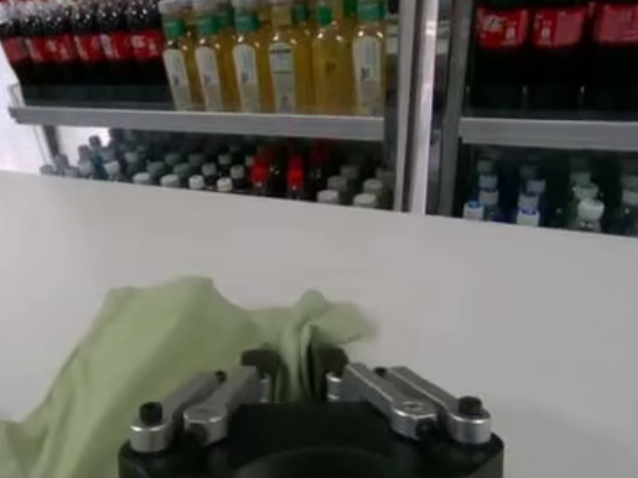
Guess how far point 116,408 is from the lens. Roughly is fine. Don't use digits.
twenty-one centimetres
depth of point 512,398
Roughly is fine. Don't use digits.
twenty centimetres
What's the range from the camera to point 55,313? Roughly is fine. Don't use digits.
twenty-seven centimetres
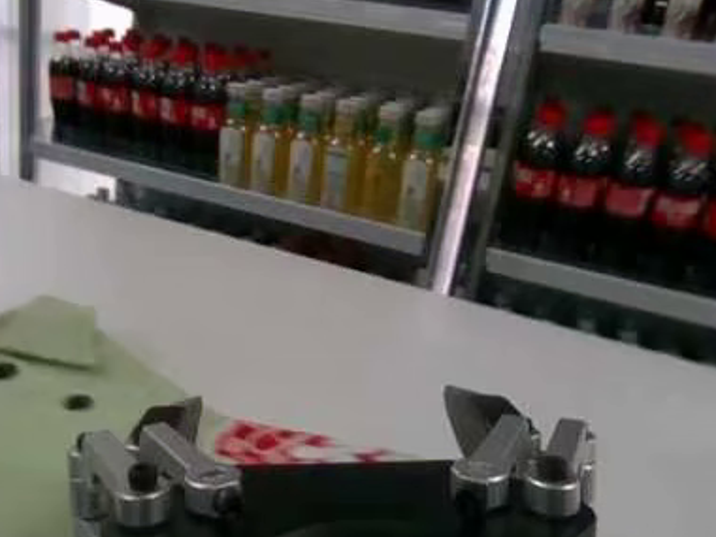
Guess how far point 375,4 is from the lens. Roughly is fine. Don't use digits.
one hundred one centimetres
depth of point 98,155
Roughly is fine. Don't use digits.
one hundred twenty-two centimetres
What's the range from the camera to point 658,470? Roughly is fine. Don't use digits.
forty centimetres
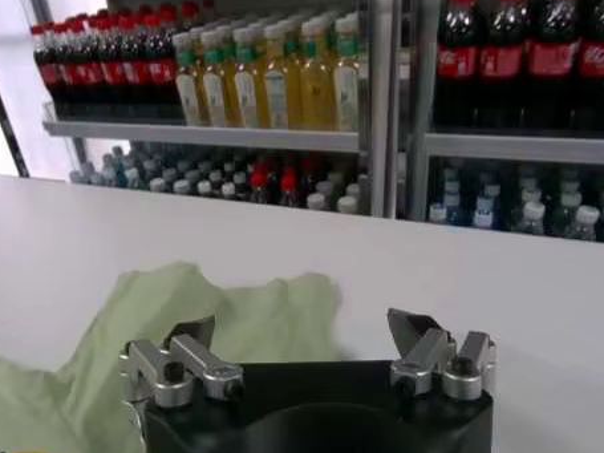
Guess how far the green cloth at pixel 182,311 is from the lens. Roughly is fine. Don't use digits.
twenty-seven centimetres
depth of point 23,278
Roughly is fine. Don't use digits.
thirty-four centimetres
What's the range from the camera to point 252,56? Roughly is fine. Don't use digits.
eighty-six centimetres
